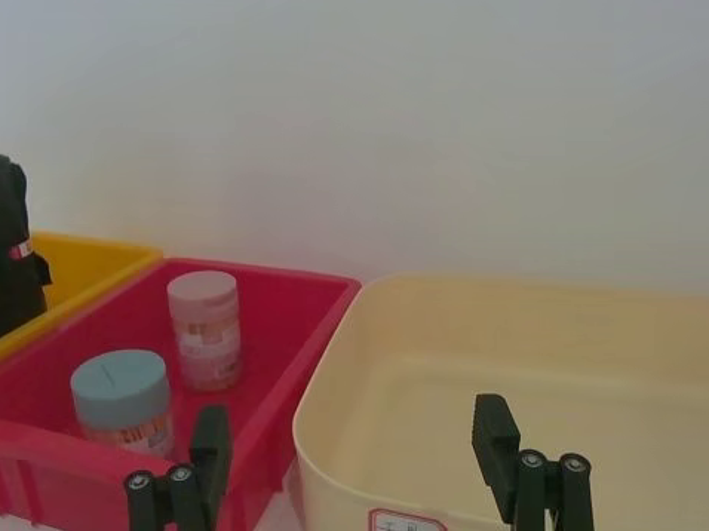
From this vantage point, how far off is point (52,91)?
~0.549 m
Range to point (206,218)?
~0.558 m
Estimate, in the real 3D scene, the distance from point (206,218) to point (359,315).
~0.216 m
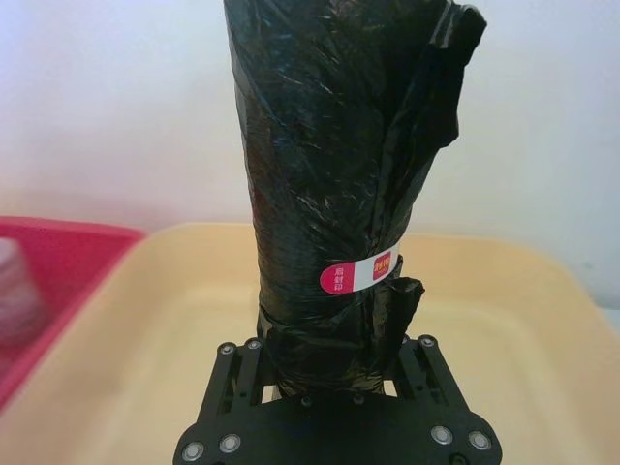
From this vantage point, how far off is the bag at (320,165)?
~0.084 m
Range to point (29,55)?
~0.339 m
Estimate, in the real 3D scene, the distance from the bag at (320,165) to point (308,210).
~0.012 m
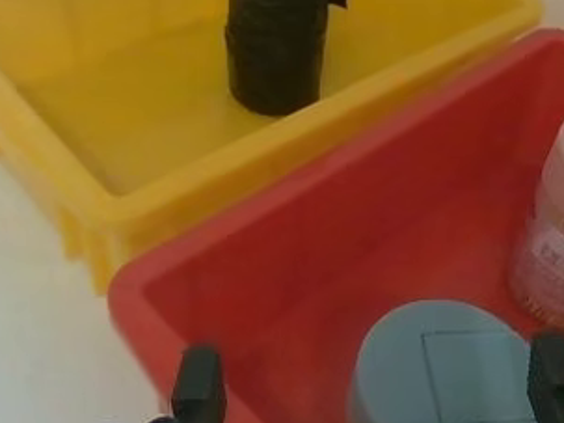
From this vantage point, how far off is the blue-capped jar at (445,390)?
~0.181 m
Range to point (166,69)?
~0.397 m
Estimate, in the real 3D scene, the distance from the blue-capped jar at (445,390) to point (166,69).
~0.267 m
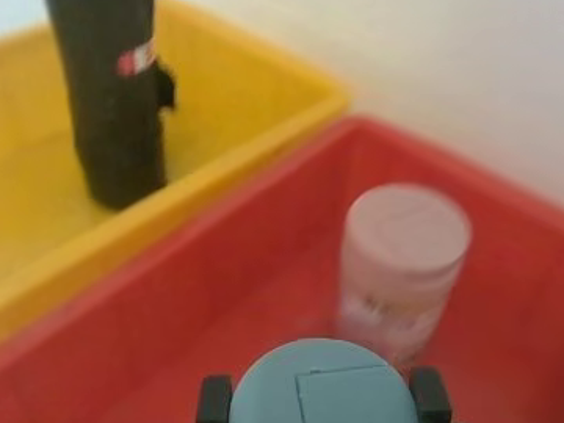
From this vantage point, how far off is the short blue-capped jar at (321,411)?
~0.151 m
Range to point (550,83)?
~0.323 m
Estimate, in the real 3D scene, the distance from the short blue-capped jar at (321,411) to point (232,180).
~0.158 m
